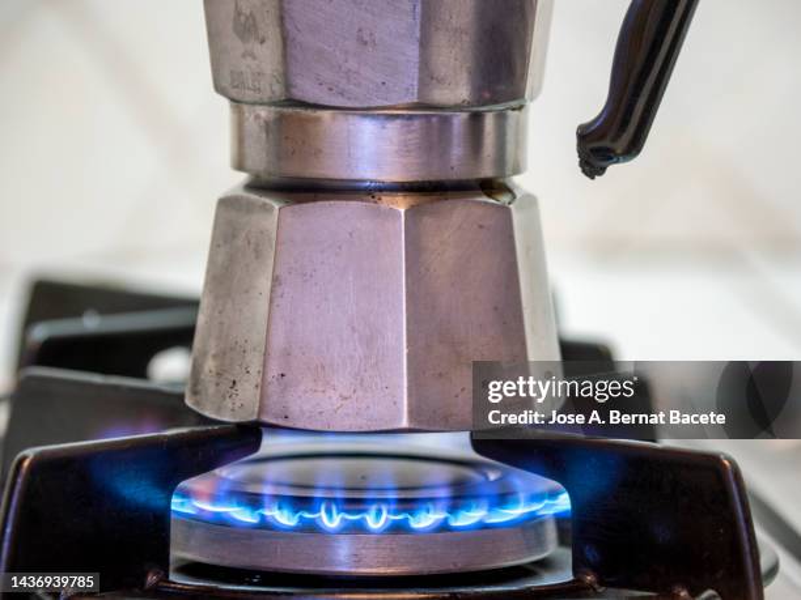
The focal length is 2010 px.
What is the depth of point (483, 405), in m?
0.487
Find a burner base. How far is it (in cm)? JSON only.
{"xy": [363, 548], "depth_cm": 47.4}
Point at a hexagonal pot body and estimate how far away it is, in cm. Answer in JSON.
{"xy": [365, 306], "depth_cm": 48.6}
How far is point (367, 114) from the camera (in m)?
0.482
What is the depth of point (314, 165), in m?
0.489
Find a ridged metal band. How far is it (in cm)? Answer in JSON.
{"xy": [378, 144], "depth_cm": 48.5}
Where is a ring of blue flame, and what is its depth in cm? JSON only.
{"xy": [372, 511], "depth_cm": 48.2}
